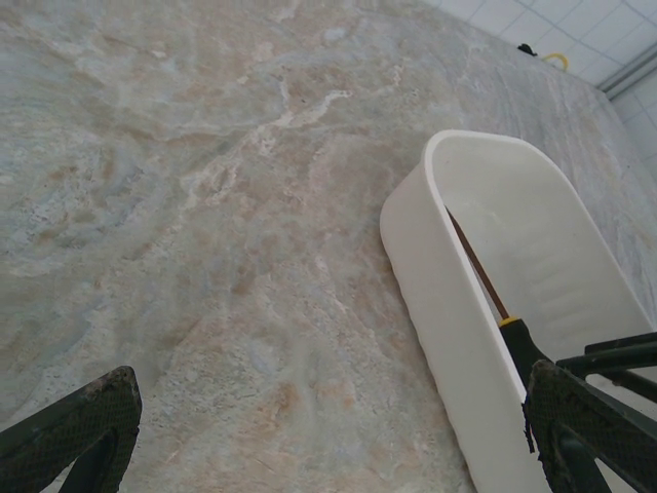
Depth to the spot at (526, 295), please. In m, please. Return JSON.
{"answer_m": 0.322}
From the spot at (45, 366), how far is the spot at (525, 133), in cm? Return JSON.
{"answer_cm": 49.5}
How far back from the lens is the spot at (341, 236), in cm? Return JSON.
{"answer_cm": 25.8}
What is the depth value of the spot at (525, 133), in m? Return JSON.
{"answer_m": 0.466}
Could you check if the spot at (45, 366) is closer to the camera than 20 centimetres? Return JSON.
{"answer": true}
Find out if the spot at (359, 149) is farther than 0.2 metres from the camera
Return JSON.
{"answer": true}
